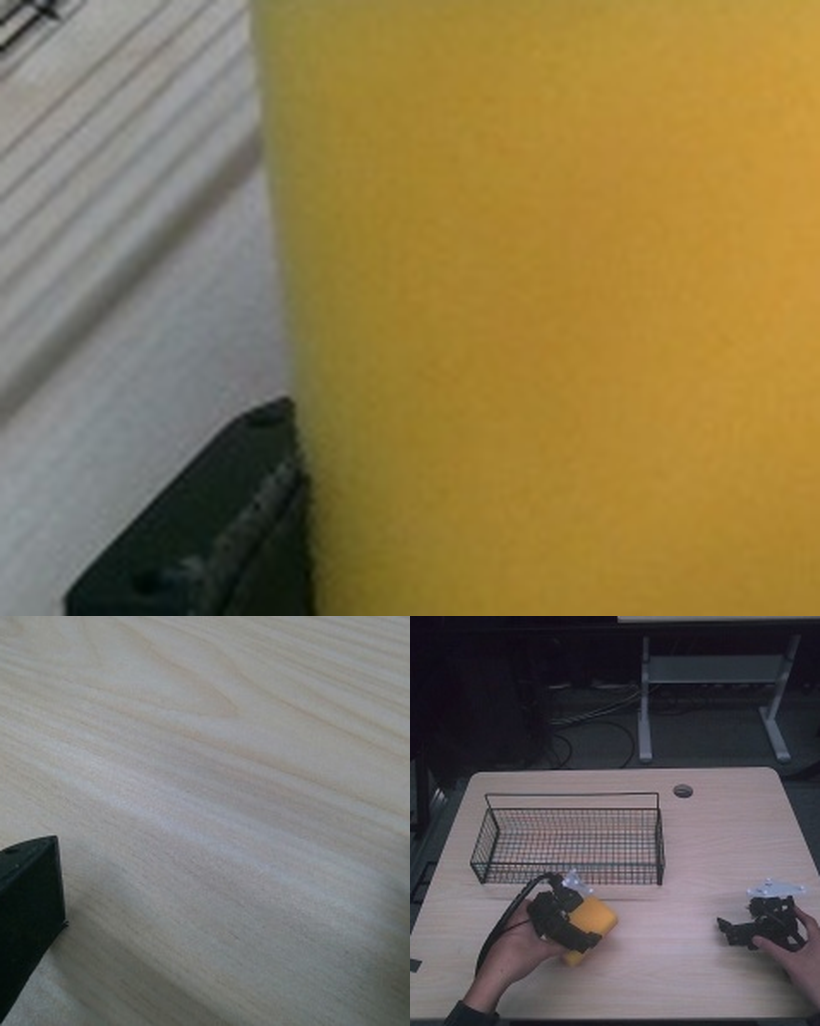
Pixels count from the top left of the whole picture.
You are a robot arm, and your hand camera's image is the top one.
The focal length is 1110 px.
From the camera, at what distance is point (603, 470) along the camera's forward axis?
73 millimetres

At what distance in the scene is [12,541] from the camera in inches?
6.43

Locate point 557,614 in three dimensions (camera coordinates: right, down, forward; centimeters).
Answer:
(1.0, 2.1, 7.3)

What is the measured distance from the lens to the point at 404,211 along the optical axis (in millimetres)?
77

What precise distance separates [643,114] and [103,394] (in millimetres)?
112

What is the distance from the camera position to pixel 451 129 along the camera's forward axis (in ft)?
0.250

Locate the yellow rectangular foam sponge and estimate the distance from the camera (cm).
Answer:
(721, 460), 7.1 cm

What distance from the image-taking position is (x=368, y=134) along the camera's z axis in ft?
0.257

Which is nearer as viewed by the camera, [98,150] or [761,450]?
[761,450]

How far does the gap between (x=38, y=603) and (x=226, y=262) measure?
5.3 cm

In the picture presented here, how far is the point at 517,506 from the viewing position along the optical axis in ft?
0.243

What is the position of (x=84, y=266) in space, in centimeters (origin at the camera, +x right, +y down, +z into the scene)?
(-4.5, -0.5, 17.1)

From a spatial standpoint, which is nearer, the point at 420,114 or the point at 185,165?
the point at 420,114

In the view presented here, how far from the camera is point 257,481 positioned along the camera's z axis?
80 mm

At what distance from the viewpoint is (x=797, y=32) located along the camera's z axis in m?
0.072

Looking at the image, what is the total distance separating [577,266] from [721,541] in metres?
0.021
